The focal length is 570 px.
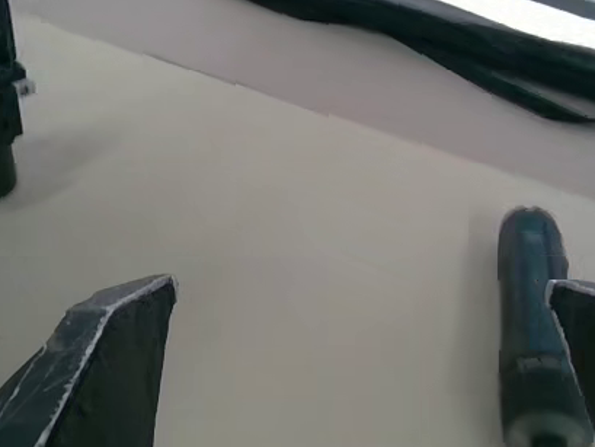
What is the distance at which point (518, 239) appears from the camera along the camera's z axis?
0.319 metres

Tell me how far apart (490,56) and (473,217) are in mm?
296

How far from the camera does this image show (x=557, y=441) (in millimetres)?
215

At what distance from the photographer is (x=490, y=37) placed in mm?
596

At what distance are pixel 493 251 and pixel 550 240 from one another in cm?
4.1

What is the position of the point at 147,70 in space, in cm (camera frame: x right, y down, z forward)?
(-12.0, -12.3, 47.1)

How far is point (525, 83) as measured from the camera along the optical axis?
0.575 metres

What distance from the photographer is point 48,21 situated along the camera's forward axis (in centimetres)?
51.6

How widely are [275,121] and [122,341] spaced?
37.2 centimetres

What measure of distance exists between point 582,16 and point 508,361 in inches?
31.22

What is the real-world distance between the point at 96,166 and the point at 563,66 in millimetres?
474

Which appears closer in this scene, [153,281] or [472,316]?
[153,281]

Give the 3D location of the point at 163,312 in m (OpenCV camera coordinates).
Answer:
(-0.023, 0.015, 0.099)

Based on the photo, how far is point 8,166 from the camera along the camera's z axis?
12.71 inches

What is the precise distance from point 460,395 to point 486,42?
0.450 m

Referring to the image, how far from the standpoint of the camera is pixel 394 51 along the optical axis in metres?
0.596

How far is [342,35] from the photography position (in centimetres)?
61.1

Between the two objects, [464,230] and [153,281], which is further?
[464,230]

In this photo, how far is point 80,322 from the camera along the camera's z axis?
0.245 feet

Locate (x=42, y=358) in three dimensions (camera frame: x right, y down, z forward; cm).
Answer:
(-3.0, 1.6, 6.9)
